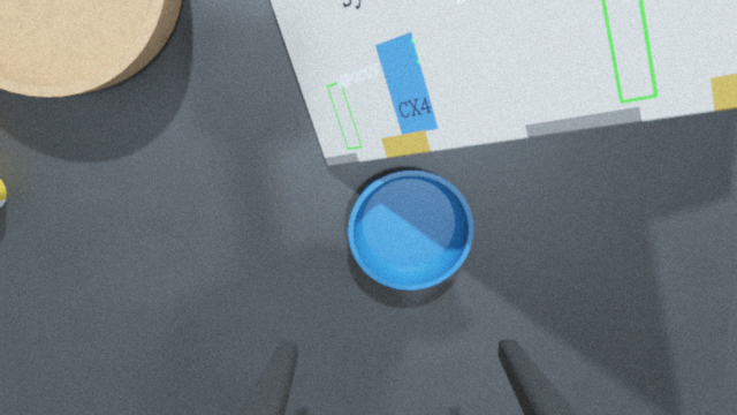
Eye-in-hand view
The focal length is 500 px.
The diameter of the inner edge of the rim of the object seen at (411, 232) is 4.7 centimeters.
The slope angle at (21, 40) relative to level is 0 degrees.
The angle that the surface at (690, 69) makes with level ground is 43 degrees.
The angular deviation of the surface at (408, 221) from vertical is 90 degrees.
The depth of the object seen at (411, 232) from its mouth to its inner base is 1.1 centimeters.
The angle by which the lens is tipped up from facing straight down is 15 degrees.
